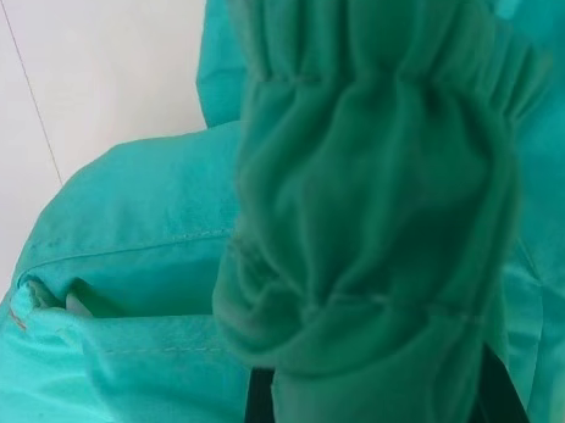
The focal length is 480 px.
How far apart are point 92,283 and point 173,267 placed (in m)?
0.025

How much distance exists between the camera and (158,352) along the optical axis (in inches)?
4.41

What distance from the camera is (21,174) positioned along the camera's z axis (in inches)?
10.39

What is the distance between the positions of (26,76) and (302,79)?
24.9 cm

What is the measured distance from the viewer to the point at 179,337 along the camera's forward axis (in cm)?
11.0

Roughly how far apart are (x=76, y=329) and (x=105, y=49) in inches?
6.19

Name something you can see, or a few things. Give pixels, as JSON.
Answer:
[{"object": "waistband", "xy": [380, 243]}]

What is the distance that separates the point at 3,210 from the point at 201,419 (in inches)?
8.49

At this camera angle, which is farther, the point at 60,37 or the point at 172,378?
the point at 60,37

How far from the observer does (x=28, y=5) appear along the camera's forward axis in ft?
0.862

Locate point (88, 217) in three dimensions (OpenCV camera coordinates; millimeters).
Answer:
(-52, 2, 132)

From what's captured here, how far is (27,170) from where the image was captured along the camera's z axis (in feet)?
0.860

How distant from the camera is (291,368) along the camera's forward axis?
6.2cm

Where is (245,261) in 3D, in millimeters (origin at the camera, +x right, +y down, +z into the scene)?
(-5, 7, 68)

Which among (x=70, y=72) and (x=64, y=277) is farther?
(x=70, y=72)

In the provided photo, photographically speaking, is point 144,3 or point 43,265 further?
point 144,3

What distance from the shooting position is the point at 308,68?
6.5 centimetres

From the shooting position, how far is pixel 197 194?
120 millimetres
